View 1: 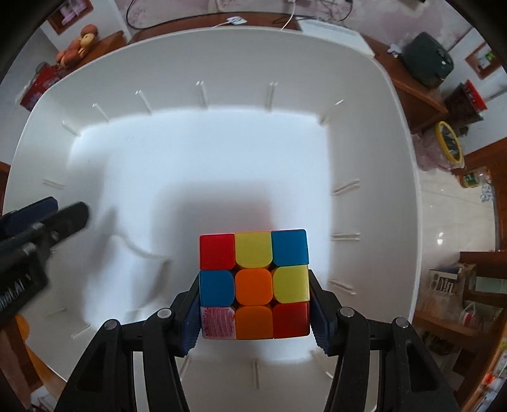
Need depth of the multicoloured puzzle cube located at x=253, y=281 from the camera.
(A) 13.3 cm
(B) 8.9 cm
(B)
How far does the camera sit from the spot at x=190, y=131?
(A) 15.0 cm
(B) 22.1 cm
(A)
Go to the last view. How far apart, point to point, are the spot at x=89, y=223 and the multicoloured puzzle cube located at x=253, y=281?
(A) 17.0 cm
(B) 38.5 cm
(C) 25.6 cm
(A)
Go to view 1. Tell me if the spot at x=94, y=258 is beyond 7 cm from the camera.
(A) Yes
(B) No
(A)
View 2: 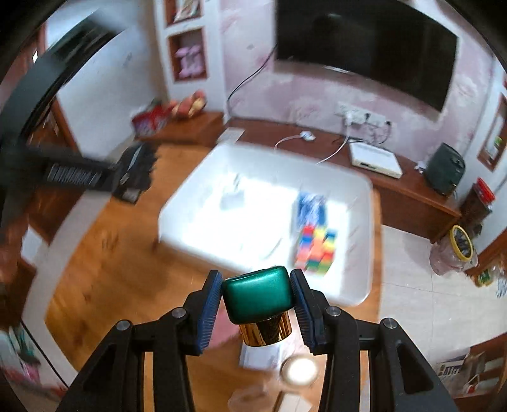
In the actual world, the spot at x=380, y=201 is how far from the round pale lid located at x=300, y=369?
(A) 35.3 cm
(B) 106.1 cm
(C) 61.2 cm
(B)
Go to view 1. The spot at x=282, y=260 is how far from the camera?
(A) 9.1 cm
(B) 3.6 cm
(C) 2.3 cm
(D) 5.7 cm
(A)
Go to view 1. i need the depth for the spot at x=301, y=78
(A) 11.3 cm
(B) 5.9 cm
(A)
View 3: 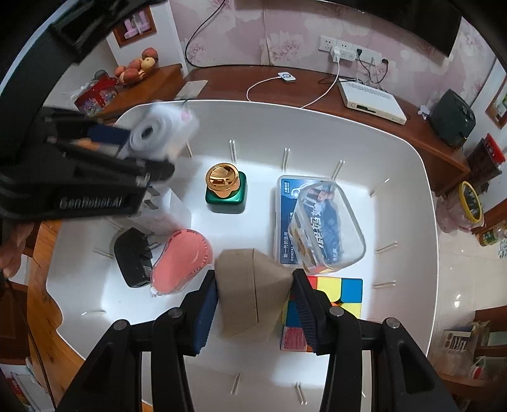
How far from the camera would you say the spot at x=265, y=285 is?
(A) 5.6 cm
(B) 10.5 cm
(B)
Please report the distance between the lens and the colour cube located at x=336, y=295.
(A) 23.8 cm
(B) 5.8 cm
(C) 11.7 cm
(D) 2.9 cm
(C)
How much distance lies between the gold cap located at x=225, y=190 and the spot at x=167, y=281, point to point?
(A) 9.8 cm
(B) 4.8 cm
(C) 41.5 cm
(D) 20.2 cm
(A)
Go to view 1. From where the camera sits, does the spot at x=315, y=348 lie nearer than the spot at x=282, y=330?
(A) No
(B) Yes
(A)
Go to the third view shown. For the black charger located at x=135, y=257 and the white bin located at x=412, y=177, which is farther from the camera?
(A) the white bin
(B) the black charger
(B)
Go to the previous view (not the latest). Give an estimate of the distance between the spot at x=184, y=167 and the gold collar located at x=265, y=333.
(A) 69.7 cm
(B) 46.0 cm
(B)
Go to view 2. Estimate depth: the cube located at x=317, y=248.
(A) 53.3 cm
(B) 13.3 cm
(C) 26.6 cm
(C)
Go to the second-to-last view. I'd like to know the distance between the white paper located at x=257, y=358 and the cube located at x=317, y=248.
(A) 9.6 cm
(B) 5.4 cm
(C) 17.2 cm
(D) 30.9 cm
(C)
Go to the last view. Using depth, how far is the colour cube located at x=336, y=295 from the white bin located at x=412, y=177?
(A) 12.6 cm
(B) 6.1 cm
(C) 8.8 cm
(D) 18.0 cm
(A)
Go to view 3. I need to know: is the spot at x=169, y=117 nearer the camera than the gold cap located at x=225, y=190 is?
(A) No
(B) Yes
(B)
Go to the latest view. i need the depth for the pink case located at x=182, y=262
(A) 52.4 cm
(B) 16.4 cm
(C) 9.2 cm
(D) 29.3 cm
(B)
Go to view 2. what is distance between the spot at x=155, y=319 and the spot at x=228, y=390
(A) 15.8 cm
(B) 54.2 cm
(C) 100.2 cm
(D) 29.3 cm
(A)
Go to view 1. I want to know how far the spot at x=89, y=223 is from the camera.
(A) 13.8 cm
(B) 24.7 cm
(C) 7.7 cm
(A)
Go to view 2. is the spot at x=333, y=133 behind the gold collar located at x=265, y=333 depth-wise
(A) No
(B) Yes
(B)
